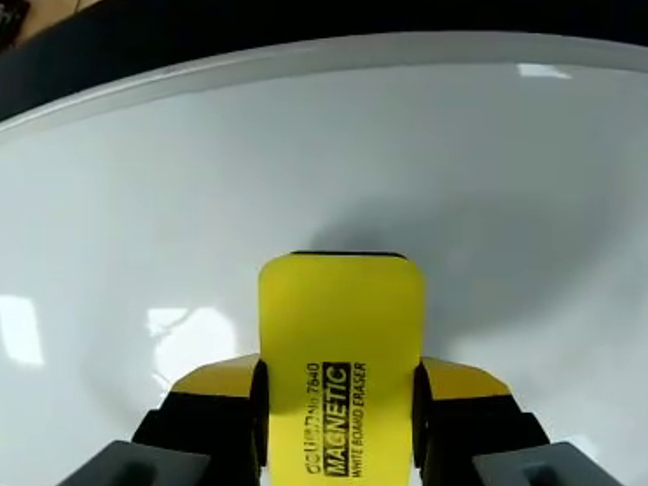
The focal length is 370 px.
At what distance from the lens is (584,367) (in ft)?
0.45

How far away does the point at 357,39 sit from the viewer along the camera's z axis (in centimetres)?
14.1

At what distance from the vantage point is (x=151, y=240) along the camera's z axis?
0.504 ft

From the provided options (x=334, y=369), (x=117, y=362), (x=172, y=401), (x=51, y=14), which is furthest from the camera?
(x=51, y=14)

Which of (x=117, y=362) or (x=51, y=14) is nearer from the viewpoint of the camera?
(x=117, y=362)

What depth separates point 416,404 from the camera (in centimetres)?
9.2

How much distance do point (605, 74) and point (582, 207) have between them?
0.07 metres

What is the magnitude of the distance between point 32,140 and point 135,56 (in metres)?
0.09

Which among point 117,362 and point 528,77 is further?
point 117,362

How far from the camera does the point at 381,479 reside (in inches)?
3.74

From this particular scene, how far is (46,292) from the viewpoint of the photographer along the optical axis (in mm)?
162

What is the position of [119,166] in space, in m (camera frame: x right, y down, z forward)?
(-0.099, -0.034, 0.155)

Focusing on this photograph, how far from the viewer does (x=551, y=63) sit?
0.434 feet

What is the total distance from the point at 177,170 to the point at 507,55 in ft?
0.52

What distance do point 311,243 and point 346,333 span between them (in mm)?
55

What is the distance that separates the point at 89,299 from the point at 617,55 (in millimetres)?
300

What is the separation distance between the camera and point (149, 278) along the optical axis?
0.15 m

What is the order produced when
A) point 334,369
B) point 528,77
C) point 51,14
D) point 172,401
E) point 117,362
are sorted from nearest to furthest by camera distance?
point 172,401 < point 334,369 < point 528,77 < point 117,362 < point 51,14

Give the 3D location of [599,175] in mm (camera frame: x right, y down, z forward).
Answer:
(126, -27, 132)

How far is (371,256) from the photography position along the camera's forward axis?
0.10 m

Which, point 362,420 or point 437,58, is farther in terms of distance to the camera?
point 437,58

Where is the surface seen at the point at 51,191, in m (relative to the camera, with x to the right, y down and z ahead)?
(-0.150, -0.023, 0.160)
